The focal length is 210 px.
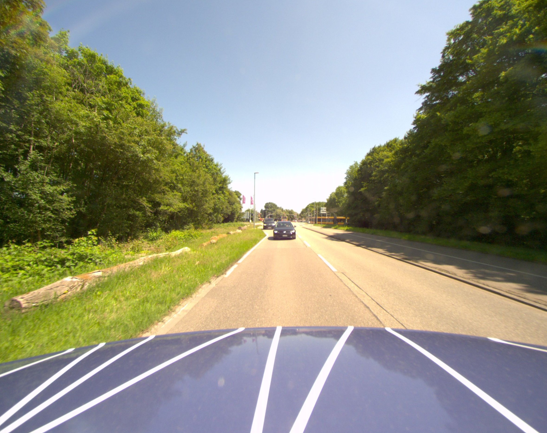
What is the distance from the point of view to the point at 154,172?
1281 cm

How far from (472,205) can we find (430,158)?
522 cm

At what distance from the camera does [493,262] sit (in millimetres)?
7738

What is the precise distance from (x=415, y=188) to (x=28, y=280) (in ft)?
88.0

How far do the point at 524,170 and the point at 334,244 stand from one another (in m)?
9.08

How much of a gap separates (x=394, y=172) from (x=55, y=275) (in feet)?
132

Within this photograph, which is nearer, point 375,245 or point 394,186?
point 375,245

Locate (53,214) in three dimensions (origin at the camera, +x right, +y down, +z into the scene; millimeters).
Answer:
(-9587, -67, 9541)

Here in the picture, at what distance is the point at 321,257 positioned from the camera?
8775 mm

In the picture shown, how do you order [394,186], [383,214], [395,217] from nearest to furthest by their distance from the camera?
[394,186]
[395,217]
[383,214]

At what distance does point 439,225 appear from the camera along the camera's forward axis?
794 inches

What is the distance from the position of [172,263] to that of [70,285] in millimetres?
2985

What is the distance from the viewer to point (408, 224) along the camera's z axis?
25862mm

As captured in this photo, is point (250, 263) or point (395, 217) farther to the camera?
point (395, 217)

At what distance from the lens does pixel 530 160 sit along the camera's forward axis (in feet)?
28.6

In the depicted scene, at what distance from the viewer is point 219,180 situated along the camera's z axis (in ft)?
99.6

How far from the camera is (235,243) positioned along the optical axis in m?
12.9

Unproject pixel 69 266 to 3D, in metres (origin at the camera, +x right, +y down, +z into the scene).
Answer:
(-4.94, 1.22, 5.29)

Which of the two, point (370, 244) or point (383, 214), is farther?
point (383, 214)

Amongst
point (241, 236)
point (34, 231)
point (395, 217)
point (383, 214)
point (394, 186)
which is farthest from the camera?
point (383, 214)

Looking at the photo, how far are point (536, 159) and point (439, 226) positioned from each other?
1306cm

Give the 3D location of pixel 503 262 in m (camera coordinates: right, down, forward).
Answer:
(8.86, 1.75, 7.83)

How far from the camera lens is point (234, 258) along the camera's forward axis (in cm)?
836
